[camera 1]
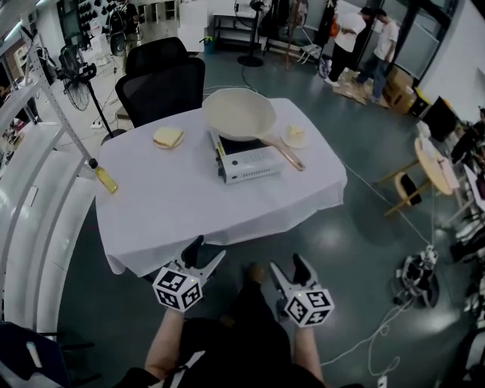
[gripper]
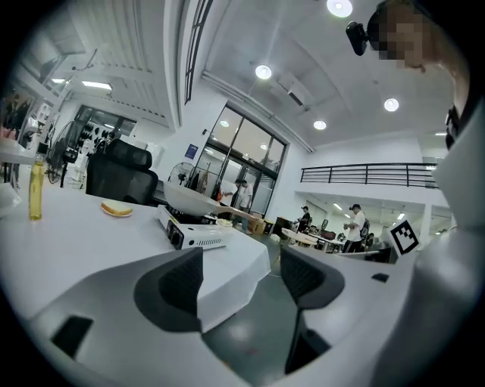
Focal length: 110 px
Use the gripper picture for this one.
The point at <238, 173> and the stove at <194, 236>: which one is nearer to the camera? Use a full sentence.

Out of the point at <238, 173> and the stove at <194, 236>, closest to the camera is the stove at <194, 236>.

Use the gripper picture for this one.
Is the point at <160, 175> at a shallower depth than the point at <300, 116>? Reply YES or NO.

YES

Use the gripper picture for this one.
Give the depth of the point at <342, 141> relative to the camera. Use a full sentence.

The point at <342, 141> has a depth from the camera of 4.11 meters.

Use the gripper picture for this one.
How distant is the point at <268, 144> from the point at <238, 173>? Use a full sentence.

The distance from the point at <238, 173> to the point at <268, 144> is 2.14 meters.

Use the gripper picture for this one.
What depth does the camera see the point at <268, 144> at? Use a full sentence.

The image puts the point at <268, 144> at a depth of 5.13 meters.

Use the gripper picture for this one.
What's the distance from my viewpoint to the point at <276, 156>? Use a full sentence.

The point at <276, 156> appears at a camera distance of 5.36 meters.

